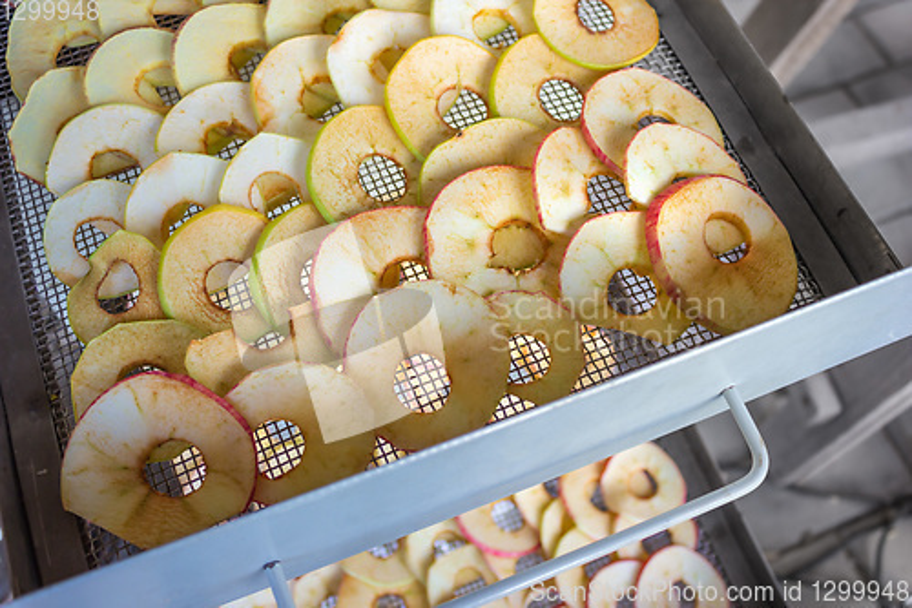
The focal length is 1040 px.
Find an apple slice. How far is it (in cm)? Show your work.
Pixel: (134, 442)
Opposite edges: (61, 475), (252, 444)
Size in pixels = √((252 − 61)² + (475 − 444)²) = 193 px
True size ≈ 7.3 cm
Depth = focal length × true size / size in pixels = 1040 × 7.3 / 193 = 39.3 cm
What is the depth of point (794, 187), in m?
0.475
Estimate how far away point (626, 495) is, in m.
0.538
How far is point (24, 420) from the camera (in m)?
0.430
